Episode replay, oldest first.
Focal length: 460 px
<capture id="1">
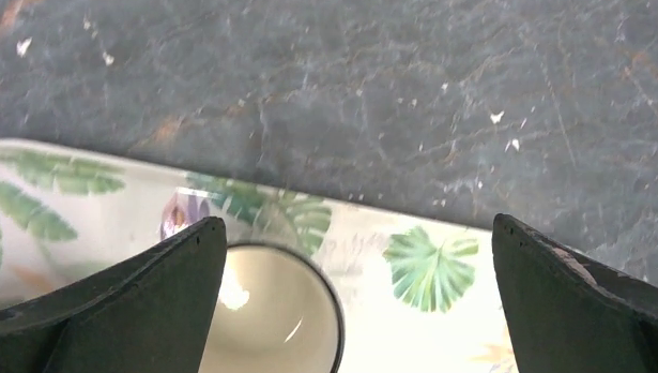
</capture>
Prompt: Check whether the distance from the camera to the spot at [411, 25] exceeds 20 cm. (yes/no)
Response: Yes

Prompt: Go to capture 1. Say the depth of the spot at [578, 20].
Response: About 34.2 cm

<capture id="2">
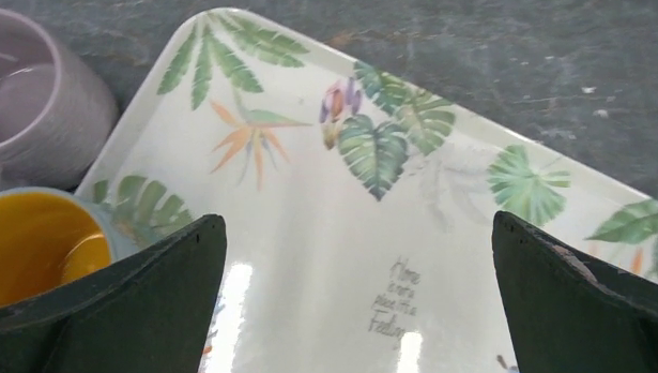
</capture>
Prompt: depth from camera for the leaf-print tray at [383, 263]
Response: About 34.3 cm

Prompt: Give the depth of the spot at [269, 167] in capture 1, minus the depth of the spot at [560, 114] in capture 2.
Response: -8.0 cm

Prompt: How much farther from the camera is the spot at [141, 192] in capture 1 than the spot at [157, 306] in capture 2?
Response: 19.3 cm

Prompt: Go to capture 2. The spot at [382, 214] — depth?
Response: About 35.1 cm

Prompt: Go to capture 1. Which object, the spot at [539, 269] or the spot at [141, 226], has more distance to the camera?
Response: The spot at [141, 226]

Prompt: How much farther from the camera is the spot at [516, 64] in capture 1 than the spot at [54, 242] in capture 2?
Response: 4.5 cm

